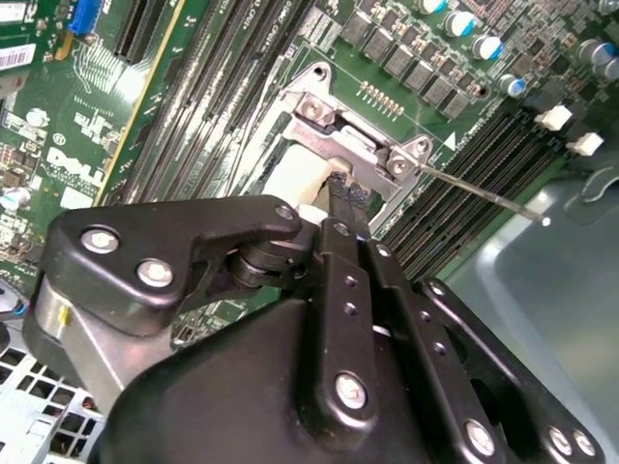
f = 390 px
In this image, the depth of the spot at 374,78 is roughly 0.16 m.
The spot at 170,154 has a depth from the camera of 0.17 m.
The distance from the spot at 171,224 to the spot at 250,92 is 0.09 m.
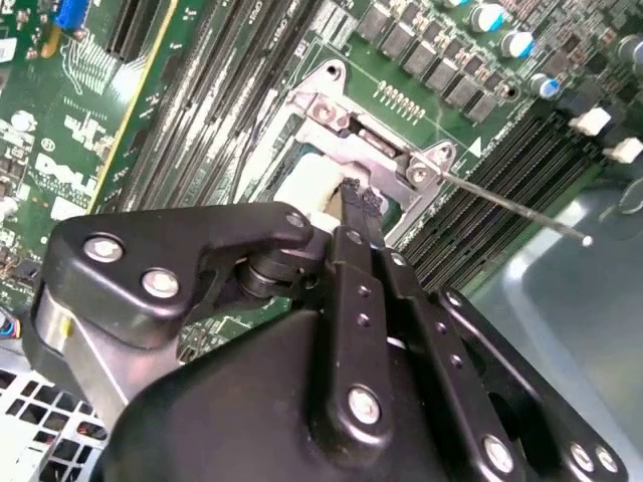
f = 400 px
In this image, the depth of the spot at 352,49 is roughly 0.14 m.
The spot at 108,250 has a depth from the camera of 0.07 m.
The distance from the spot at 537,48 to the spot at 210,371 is 0.15 m.
